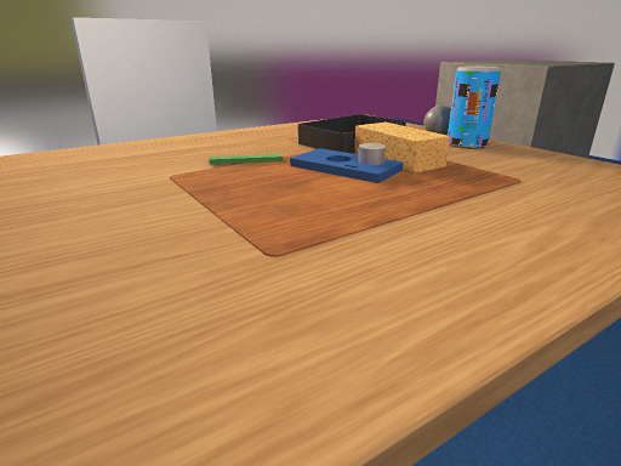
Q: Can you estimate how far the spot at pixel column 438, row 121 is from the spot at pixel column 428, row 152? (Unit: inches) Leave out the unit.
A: 8.1
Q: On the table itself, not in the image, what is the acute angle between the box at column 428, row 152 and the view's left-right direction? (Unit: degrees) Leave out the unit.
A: 59
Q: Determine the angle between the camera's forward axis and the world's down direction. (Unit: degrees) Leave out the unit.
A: 65
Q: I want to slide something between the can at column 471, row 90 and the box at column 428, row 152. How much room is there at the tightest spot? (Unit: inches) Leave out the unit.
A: 4.3
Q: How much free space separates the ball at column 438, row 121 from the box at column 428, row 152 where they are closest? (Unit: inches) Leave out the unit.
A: 4.7
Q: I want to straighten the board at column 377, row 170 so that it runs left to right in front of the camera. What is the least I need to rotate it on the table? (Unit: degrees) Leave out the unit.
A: 36
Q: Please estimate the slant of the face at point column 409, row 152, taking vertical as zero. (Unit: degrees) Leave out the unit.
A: 0
